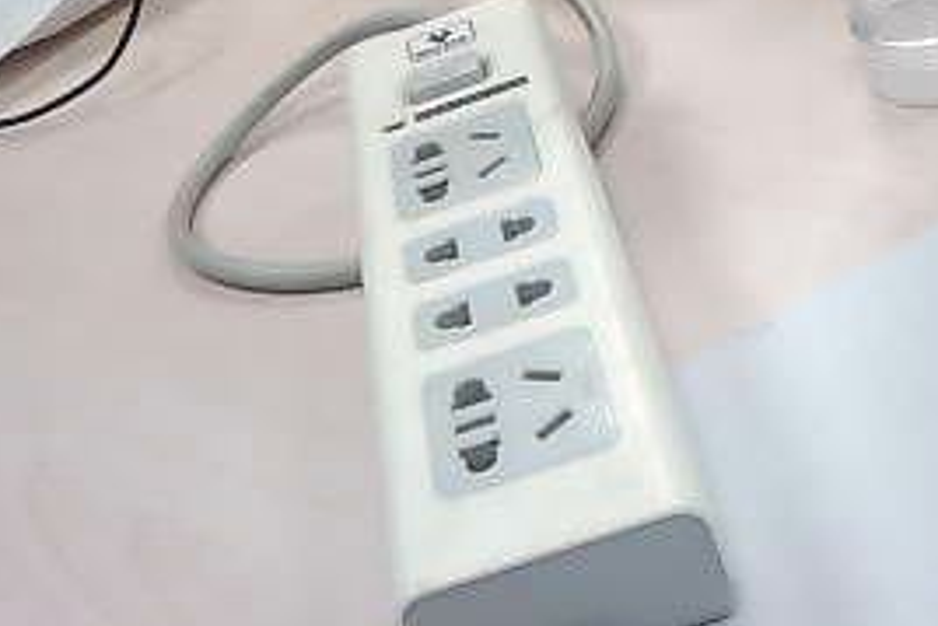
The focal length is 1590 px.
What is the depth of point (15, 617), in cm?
34.9
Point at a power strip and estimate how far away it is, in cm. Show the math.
Pixel: (512, 347)
Edges: (379, 406), (647, 323)
Size in pixels = √((647 - 379)² + (406 - 323)²) = 281 px
Actual size ≈ 5.4 cm
Distance = focal length · actual size / size in pixels = 1590 · 5.4 / 281 = 30.6 cm
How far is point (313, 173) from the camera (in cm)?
47.2
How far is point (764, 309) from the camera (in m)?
0.352
